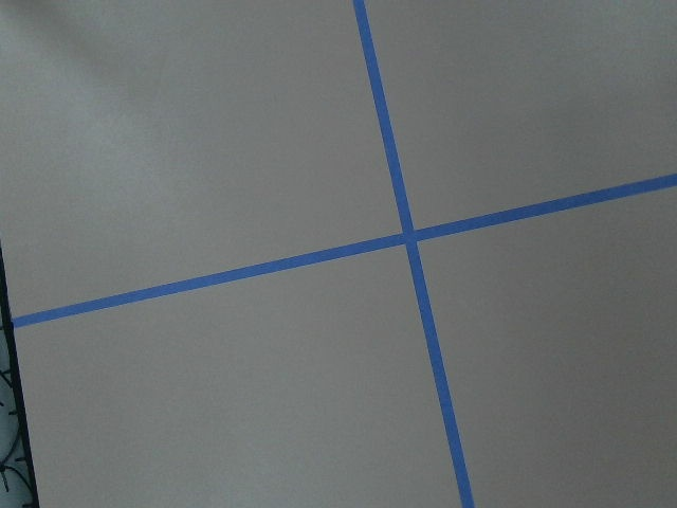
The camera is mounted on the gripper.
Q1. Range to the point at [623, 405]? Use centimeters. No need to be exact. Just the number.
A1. 40

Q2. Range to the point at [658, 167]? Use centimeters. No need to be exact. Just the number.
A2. 41

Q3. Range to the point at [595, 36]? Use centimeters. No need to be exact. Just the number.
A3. 42

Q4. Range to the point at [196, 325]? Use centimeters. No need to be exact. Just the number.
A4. 46

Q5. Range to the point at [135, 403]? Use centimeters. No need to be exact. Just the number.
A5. 46

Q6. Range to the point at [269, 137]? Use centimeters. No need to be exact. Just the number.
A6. 46

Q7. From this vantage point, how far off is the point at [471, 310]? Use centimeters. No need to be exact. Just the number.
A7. 42

